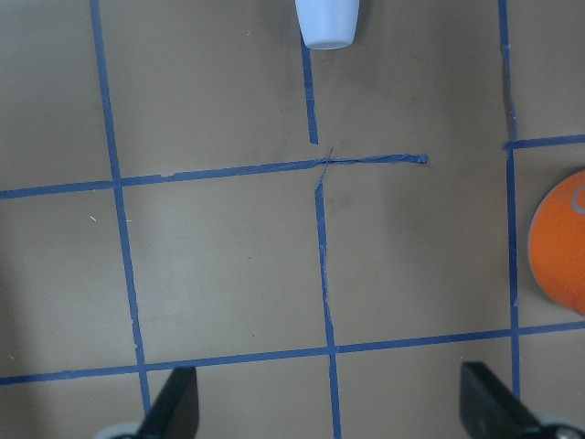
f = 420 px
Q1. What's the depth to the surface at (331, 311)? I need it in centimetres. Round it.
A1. Roughly 54 cm.

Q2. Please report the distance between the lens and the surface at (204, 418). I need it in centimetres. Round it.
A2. Roughly 55 cm.

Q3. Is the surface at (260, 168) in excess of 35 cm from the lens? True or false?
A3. True.

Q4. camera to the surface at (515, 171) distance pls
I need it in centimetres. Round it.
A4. Roughly 52 cm.

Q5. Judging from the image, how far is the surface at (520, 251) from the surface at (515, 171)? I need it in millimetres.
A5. Roughly 101 mm.

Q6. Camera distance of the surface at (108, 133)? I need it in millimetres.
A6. Roughly 510 mm.

